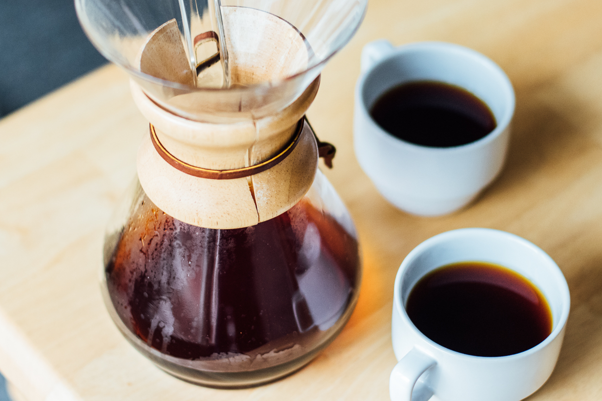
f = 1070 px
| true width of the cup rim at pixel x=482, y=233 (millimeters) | 84 |
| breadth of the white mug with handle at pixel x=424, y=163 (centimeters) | 9 |
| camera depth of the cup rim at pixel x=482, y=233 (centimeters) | 53 |
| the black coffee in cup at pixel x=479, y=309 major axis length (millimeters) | 71 |
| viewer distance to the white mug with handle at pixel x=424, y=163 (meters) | 0.57 |
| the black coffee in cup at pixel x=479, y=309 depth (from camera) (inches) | 21 |
